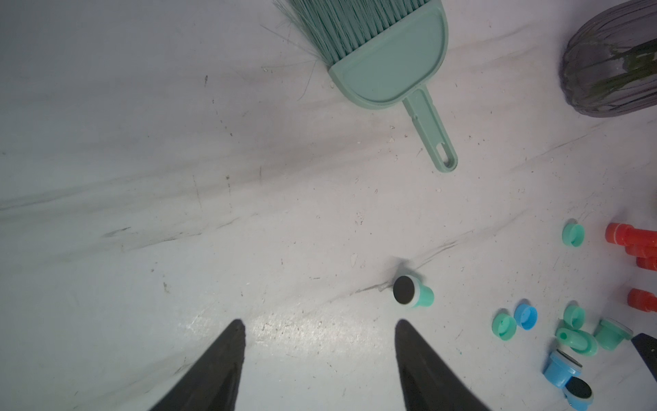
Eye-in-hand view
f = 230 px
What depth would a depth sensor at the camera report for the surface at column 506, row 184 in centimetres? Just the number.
25.1
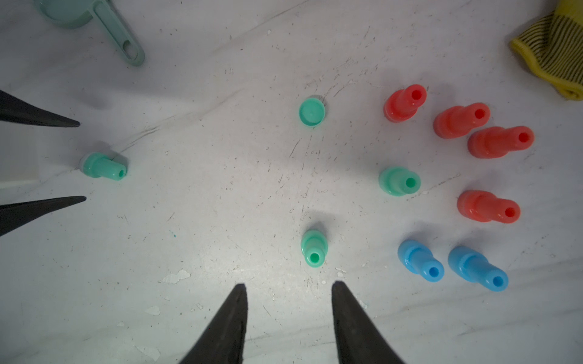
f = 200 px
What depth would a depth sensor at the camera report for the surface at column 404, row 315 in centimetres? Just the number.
20.5
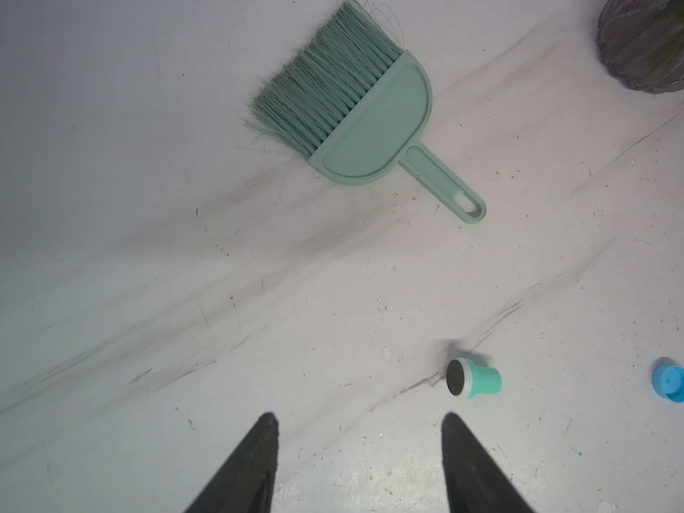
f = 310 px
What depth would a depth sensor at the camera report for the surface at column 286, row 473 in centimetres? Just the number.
22.6
